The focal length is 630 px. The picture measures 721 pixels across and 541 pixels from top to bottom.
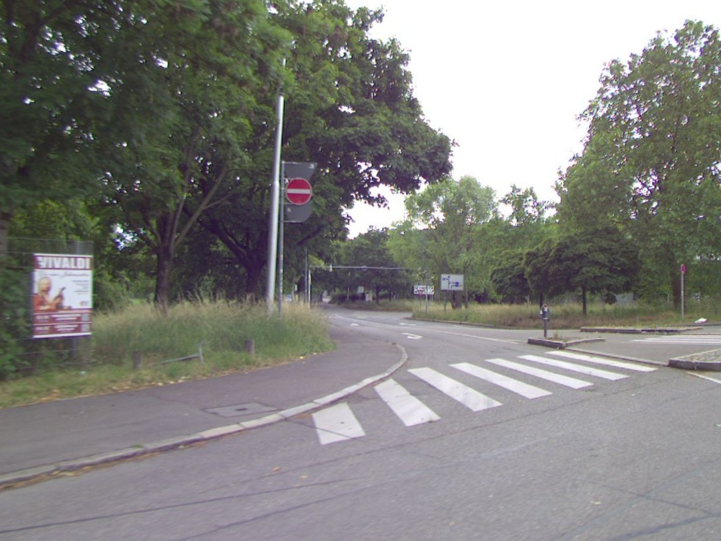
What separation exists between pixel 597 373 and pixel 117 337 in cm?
867

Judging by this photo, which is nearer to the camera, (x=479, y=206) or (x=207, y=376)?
(x=207, y=376)

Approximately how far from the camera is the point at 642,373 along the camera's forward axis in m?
10.7

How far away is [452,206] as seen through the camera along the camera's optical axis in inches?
2493

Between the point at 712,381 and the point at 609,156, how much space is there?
27.0 metres

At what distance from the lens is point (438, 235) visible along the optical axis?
7465 cm

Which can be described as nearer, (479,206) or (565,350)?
(565,350)

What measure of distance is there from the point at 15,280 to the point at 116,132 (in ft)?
8.52

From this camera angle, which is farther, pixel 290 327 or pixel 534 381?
pixel 290 327

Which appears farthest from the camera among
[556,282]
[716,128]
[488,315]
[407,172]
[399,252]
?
[399,252]

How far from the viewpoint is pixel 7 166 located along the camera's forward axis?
380 inches

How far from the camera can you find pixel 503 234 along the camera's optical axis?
54688mm

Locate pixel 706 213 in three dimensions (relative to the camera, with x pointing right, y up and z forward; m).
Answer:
(16.88, 2.68, 30.87)

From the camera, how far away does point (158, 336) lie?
11738 mm

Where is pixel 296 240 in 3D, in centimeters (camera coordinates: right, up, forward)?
(-256, 114, 2525)

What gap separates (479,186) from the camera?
207ft

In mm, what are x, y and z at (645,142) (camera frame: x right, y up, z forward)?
(15439, 6683, 34294)

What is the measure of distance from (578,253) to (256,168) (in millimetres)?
19169

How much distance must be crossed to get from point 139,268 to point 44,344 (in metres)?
13.7

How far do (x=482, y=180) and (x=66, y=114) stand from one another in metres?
59.1

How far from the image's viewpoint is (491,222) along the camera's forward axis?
57141mm

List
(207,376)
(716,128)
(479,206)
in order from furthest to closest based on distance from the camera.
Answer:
(479,206), (716,128), (207,376)

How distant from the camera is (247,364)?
36.4ft
